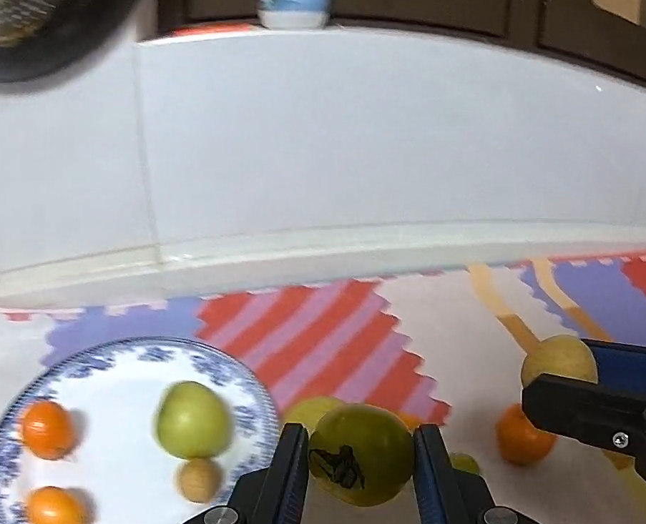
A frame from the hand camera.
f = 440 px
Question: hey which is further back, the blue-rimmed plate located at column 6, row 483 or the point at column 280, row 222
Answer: point at column 280, row 222

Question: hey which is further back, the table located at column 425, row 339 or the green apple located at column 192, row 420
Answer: table

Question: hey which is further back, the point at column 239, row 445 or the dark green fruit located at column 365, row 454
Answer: point at column 239, row 445

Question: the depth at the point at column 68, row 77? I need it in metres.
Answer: 0.300

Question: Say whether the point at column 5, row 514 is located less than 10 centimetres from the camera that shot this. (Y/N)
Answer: N

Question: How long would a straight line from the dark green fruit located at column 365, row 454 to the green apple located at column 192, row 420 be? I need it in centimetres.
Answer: 16.2

